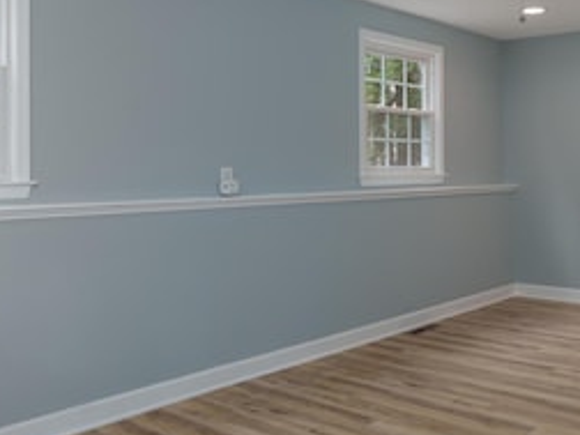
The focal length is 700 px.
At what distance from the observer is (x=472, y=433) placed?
3214 millimetres

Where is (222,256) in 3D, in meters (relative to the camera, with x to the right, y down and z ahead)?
(-0.36, 0.21, 4.06)

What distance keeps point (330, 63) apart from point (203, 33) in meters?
1.04

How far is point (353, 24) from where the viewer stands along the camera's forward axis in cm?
480

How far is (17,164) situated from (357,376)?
2173 millimetres

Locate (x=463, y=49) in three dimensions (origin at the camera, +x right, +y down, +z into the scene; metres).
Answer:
(1.50, -1.44, 5.80)

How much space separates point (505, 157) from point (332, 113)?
93.8 inches

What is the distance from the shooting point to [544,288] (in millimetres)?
6174

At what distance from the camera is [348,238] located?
4.79 m

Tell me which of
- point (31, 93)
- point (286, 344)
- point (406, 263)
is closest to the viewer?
point (31, 93)

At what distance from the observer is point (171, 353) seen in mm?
3853

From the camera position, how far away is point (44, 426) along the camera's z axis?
133 inches

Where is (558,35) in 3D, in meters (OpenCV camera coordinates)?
(2.37, -1.60, 5.88)

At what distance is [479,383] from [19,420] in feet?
7.63

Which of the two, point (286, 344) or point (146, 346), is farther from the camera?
point (286, 344)

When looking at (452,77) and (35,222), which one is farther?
(452,77)

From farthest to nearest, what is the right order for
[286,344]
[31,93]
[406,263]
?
[406,263]
[286,344]
[31,93]

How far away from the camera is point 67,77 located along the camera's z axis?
3395 millimetres

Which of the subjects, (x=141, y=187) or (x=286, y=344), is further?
(x=286, y=344)

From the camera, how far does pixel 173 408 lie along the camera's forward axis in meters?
3.75

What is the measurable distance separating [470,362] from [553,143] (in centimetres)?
257

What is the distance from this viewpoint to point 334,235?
4.70m

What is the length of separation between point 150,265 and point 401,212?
2.13 m
